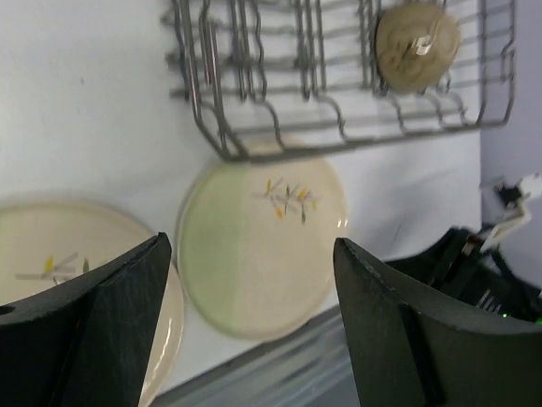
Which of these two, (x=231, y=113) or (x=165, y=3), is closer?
(x=165, y=3)

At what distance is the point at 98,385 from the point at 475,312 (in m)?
0.088

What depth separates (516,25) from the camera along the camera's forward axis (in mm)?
583

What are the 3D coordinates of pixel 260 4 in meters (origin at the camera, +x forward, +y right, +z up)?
(0.355, -0.011, 0.196)

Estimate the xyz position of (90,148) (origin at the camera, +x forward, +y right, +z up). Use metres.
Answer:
(0.283, -0.142, 0.043)

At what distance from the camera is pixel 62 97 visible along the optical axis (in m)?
0.269

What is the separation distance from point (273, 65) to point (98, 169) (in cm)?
19.8

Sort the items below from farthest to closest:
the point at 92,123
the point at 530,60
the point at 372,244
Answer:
the point at 530,60
the point at 372,244
the point at 92,123

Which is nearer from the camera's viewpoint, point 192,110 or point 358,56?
point 192,110

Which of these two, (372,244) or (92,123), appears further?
(372,244)

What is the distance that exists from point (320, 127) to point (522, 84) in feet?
1.348

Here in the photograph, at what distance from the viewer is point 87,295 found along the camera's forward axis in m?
0.086

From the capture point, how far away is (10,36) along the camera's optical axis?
24.7cm

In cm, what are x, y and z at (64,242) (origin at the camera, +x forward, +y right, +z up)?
(27.9, -16.0, -3.0)

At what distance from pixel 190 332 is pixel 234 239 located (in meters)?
0.098

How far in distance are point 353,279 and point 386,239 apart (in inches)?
16.19

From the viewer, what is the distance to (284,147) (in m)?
0.382

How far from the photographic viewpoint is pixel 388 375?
8.6cm

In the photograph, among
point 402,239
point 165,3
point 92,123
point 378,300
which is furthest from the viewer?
point 402,239

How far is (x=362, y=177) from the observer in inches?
18.36

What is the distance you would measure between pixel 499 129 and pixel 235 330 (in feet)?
1.885

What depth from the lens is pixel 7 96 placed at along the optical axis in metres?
0.250

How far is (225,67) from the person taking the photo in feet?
1.112
